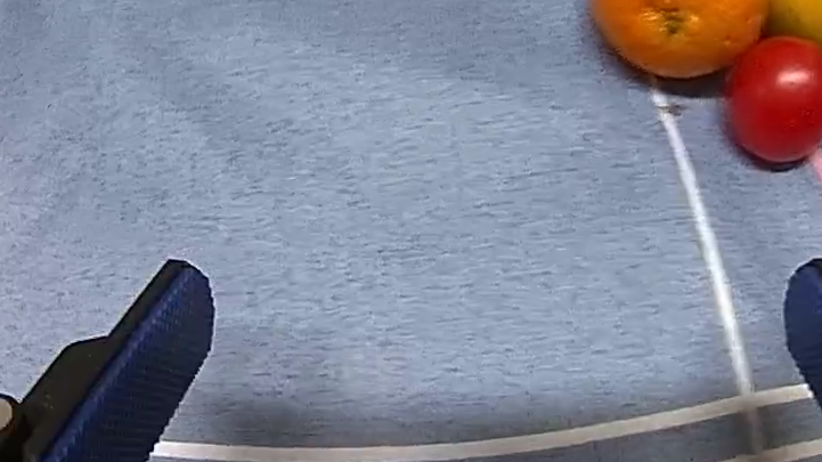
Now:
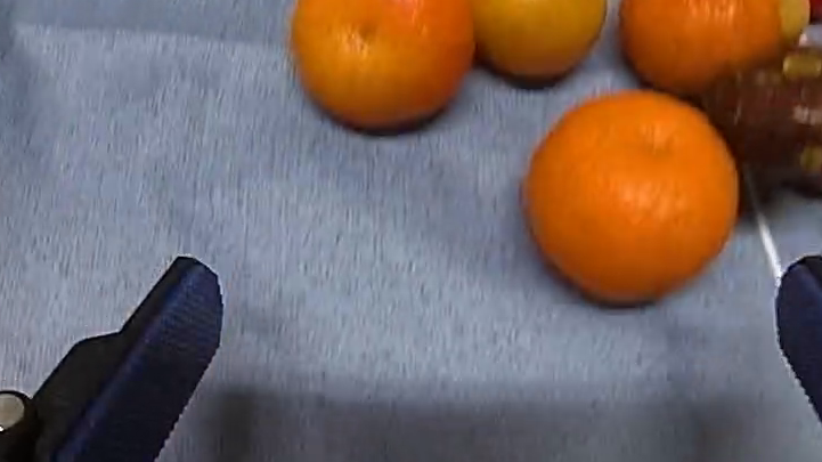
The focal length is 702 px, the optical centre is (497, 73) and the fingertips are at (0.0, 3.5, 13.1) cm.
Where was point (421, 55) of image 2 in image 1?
out of view
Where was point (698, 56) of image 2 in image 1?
out of view
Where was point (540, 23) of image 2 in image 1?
out of view
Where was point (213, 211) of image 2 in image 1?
[169, 35]
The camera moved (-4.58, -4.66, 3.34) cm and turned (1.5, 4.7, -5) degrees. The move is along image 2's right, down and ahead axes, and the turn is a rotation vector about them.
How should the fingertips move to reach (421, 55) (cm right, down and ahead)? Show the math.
In image 1: out of view, so can't triangulate
Depth ~ 15.6 cm
Right of the camera = (x - centre x) * depth / focal length = (421 - 497) * 15.6 / 702 = -1.7 cm
Down from the camera = (y - centre y) * depth / focal length = (55 - 73) * 15.6 / 702 = -0.4 cm
From the fingertips = (right, down, depth) - fingertips = (-1.7, -0.4, 15.6) - (0.0, 3.5, 13.1) = (-1.7, -3.9, 2.5) cm
Between the fingers? no
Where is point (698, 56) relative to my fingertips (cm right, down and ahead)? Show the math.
In image 1: out of view, so can't triangulate
Depth ~ 17.3 cm
Right of the camera = (x - centre x) * depth / focal length = (698 - 497) * 17.3 / 702 = 5.0 cm
Down from the camera = (y - centre y) * depth / focal length = (56 - 73) * 17.3 / 702 = -0.4 cm
From the fingertips = (right, down, depth) - fingertips = (5.0, -0.4, 17.3) - (0.0, 3.5, 13.1) = (5.0, -3.9, 4.2) cm
Between the fingers? no
